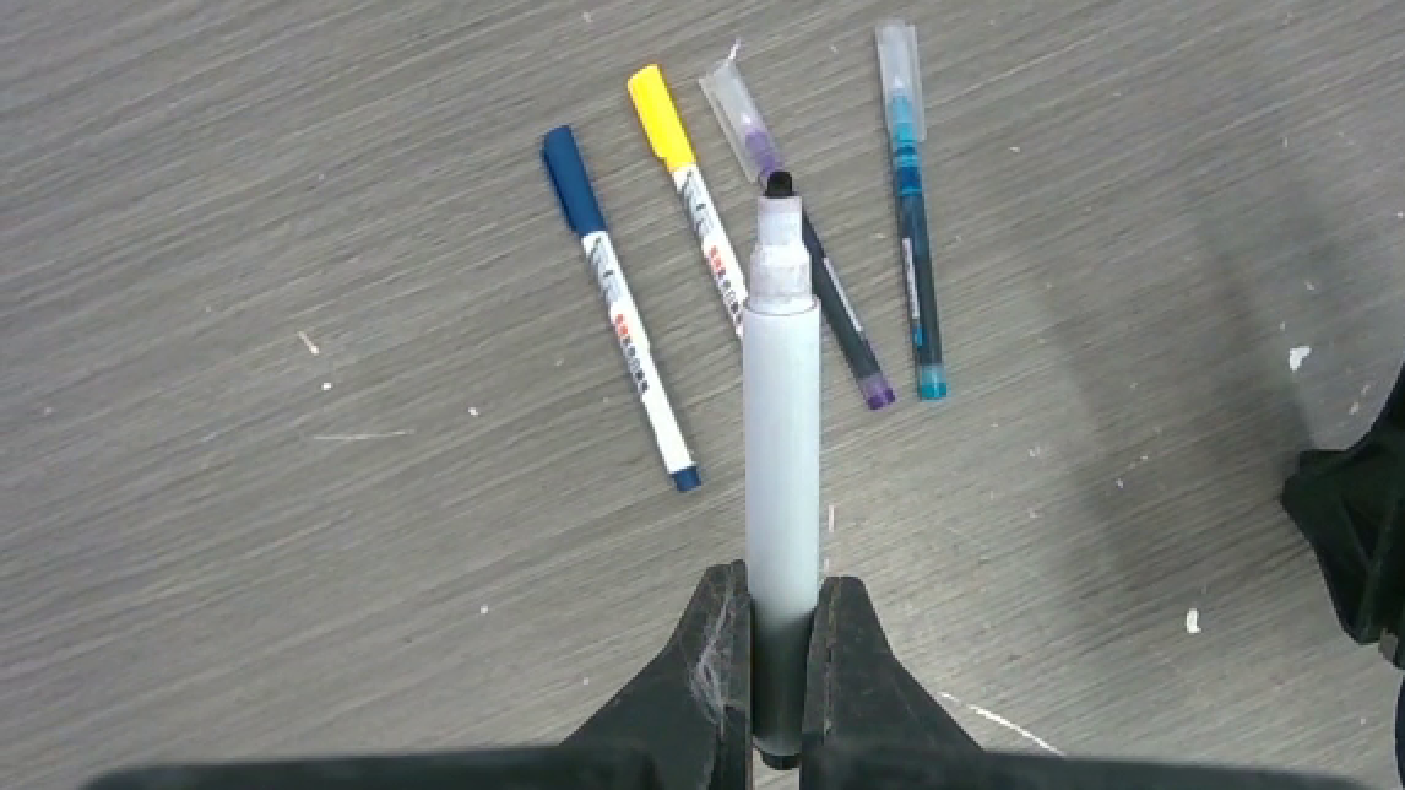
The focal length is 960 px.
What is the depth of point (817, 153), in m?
0.359
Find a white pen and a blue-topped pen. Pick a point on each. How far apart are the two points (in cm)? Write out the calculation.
White pen: pixel (780, 347), depth ≈ 10.8 cm
Blue-topped pen: pixel (896, 35), depth ≈ 35.5 cm
Offset across the image ≈ 15.5 cm
Depth offset = 35.5 − 10.8 = 24.7 cm
Distance = √(offset across the image² + depth offset²) = √(15.5² + 24.7²) = 29.2 cm
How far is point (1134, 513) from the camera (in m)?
0.353
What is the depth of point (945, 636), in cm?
35.1
